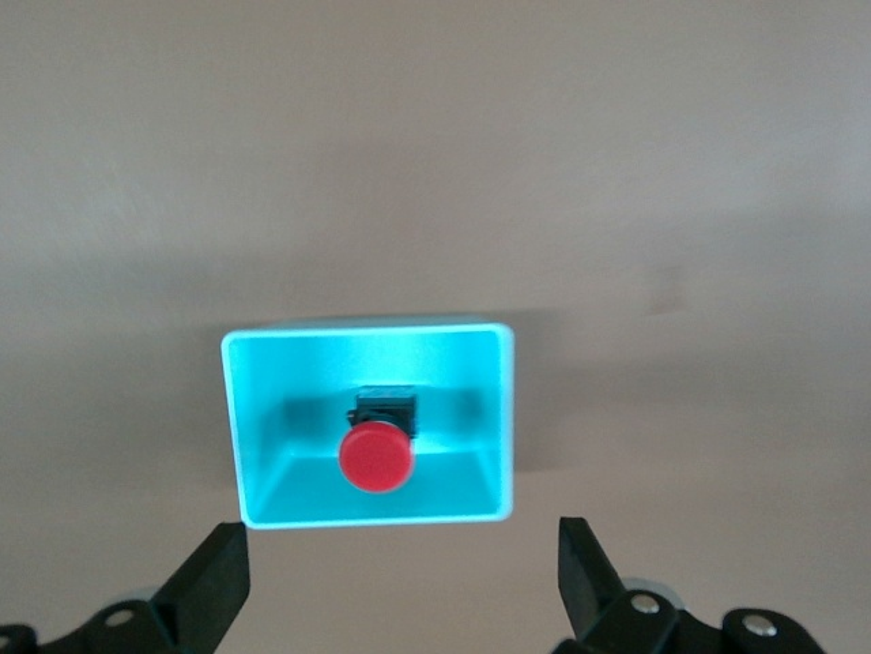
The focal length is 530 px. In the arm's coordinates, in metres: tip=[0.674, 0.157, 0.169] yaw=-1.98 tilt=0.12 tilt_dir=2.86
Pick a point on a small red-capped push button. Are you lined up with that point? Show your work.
Small red-capped push button: at (374, 458)
Spot straight below the gripper: (419, 373)
Error right in the picture ≈ -0.021 m
Error up in the picture ≈ -0.020 m
Picture right, in the arm's axes = (cos(yaw), sin(yaw)) = (cos(-1.98), sin(-1.98)) = (-0.398, -0.917)
Picture up, in the arm's axes = (-sin(yaw), cos(yaw)) = (0.917, -0.398)
Move = error right × picture right + error up × picture up = -0.021 × (-0.398, -0.917) + (-0.020) × (0.917, -0.398) = (-0.010, 0.027) m
Goal = tip + move = (0.674, 0.157) + (-0.010, 0.027) = (0.664, 0.184) m
Length of the move = √((-0.010)² + 0.027²) = 0.029 m
Lined up (within 0.02 m)? 0.029 ≥ 0.02, so no
